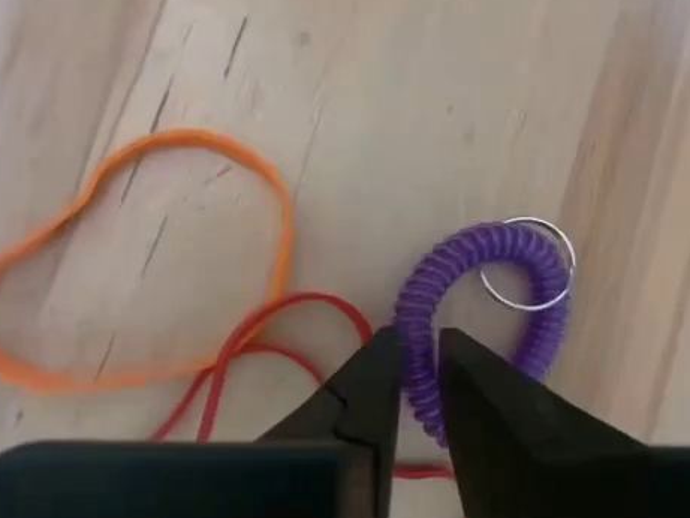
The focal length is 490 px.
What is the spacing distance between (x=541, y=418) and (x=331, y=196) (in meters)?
0.069

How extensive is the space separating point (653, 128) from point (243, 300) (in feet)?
0.410

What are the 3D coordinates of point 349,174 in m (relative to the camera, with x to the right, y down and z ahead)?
(0.001, -0.020, 0.115)

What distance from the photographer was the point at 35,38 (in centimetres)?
10.1

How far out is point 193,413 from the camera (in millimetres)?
107

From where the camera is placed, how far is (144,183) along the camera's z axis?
10.5cm

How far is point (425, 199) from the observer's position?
0.119m

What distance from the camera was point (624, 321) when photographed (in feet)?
0.437

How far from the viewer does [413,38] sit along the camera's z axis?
118 millimetres

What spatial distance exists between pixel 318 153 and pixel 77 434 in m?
0.078

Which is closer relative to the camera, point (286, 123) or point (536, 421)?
point (536, 421)

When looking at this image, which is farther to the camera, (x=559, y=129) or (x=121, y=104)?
(x=559, y=129)

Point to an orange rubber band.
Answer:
(115, 259)

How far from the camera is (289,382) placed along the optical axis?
0.112 meters

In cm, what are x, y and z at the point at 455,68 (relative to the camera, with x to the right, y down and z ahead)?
(2.8, -4.8, 12.1)

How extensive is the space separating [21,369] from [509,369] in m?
0.094

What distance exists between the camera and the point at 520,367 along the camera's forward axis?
11.9cm

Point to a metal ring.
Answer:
(527, 267)

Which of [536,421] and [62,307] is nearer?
[536,421]
